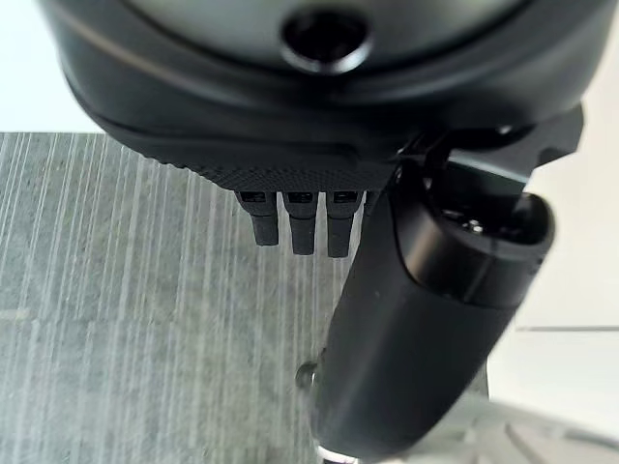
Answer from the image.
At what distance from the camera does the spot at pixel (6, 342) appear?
53.5 centimeters

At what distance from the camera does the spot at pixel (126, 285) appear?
56.2 centimeters

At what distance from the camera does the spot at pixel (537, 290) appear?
45.3 centimeters

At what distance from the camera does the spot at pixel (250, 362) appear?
54.0 centimeters

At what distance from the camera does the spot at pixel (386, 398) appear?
7.6 centimeters

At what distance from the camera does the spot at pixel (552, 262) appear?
42.8 centimeters

